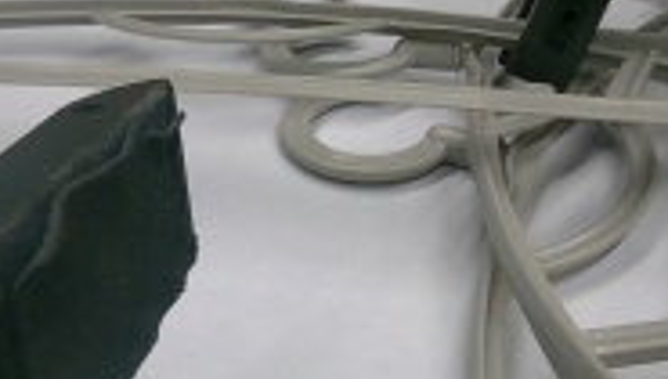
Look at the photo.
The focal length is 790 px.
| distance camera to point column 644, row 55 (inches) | 10 |
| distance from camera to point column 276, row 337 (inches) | 8 |
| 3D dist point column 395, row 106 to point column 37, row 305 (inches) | 10 |
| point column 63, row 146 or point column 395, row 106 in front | point column 63, row 146 |
